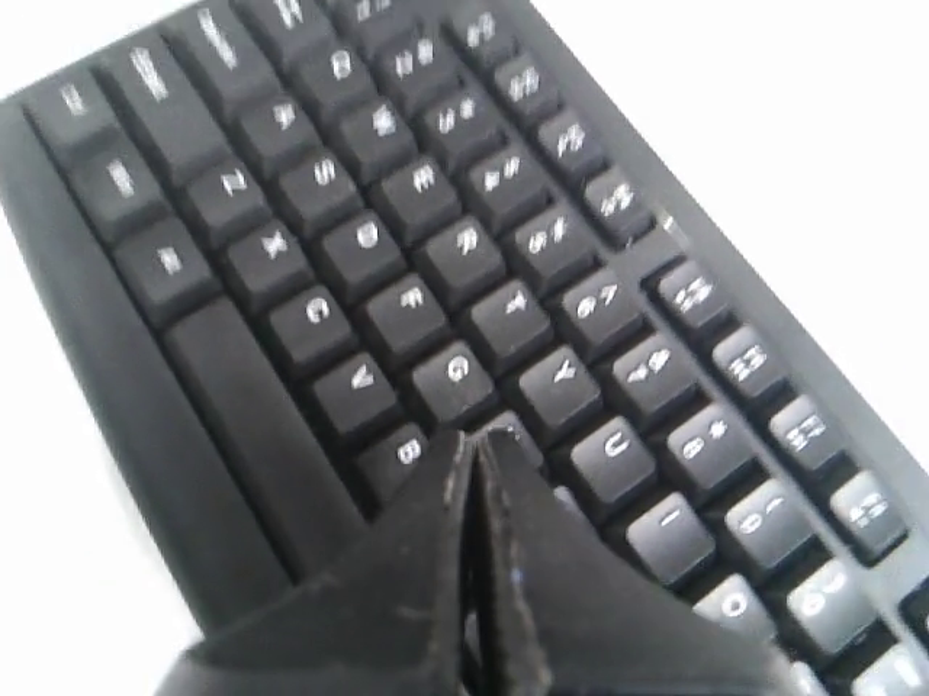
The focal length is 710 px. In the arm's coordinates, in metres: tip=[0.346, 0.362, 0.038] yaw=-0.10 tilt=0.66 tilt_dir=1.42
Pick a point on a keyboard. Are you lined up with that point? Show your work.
Keyboard: pixel (363, 225)
Going straight down, the gripper lands at: (463, 524)
Gap right in the image ≈ -0.024 m
Gap up in the image ≈ 0.066 m
Image right, in the arm's axes = (cos(yaw), sin(yaw)) = (cos(-0.10), sin(-0.10)) = (0.995, -0.100)
Image up, in the arm's axes = (-sin(yaw), cos(yaw)) = (0.100, 0.995)
Move = gap right × image right + gap up × image up = -0.024 × (0.995, -0.100) + 0.066 × (0.100, 0.995) = (-0.017, 0.068) m
New position = tip + move = (0.346, 0.362) + (-0.017, 0.068) = (0.329, 0.430) m
Distance to move = √((-0.017)² + 0.068²) = 0.070 m
Lined up (within 0.02 m)? 0.070 ≥ 0.02, so no
